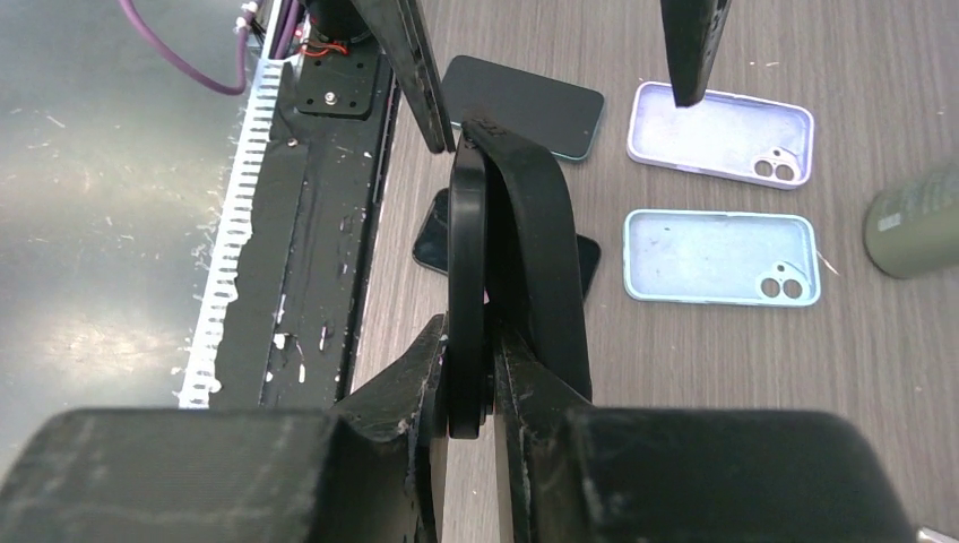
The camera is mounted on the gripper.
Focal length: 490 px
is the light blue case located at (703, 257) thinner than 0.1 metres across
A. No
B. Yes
B
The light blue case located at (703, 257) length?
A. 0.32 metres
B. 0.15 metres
B
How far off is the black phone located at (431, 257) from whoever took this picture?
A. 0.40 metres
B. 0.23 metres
A
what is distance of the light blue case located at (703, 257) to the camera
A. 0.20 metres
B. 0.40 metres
B
